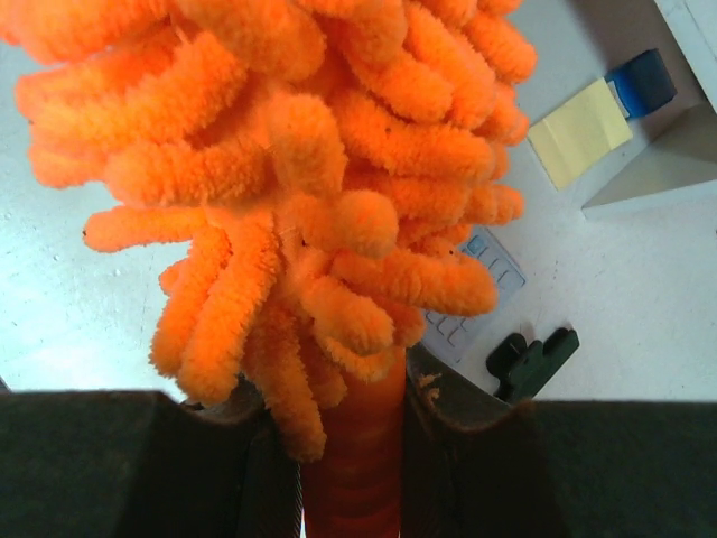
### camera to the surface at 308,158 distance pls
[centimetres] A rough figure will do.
I'd estimate 6 cm.

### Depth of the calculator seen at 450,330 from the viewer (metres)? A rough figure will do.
About 0.28 m from the camera.

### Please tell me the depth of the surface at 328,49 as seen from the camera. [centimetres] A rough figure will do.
The surface at 328,49 sits about 6 cm away.

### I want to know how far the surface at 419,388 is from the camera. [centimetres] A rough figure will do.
I'd estimate 9 cm.

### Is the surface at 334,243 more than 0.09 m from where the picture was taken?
No

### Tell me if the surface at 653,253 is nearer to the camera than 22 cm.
No

